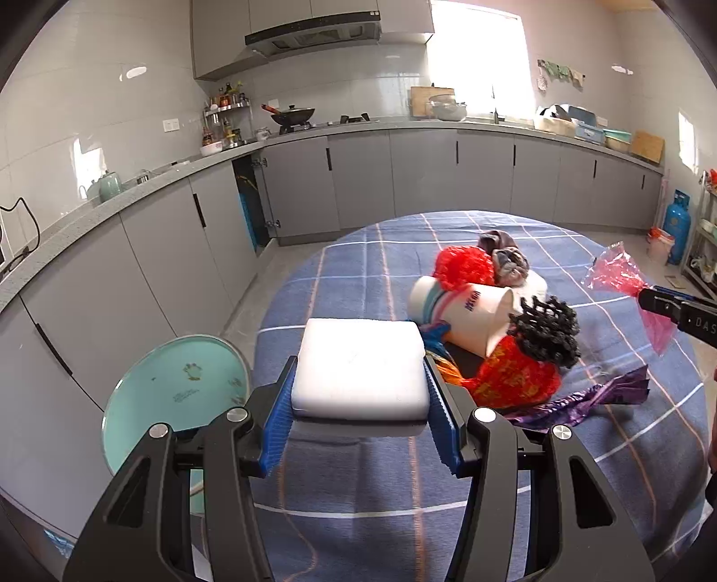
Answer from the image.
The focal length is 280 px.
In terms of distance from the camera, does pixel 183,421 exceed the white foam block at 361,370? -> yes
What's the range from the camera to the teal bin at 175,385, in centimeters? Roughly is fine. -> Close to 32 centimetres.
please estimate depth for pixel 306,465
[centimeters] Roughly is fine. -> I'd say 16 centimetres.
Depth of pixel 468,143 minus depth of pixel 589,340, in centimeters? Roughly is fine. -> It's 126 centimetres deeper.
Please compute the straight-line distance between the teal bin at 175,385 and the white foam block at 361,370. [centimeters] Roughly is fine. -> About 35 centimetres apart.
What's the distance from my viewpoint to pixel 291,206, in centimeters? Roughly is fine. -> Depth: 176 centimetres.
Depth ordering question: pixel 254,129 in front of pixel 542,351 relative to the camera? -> no
